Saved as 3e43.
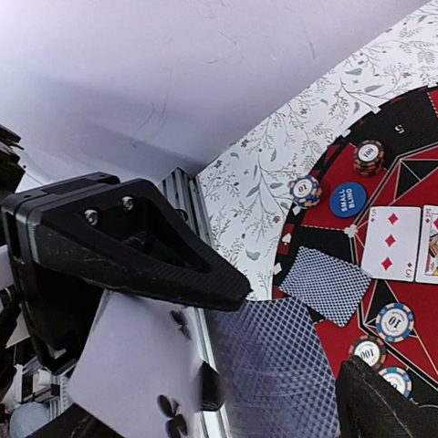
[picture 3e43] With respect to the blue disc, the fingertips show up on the left side of the frame.
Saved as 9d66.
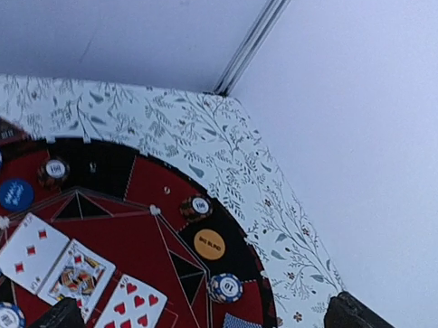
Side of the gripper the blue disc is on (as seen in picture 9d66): left
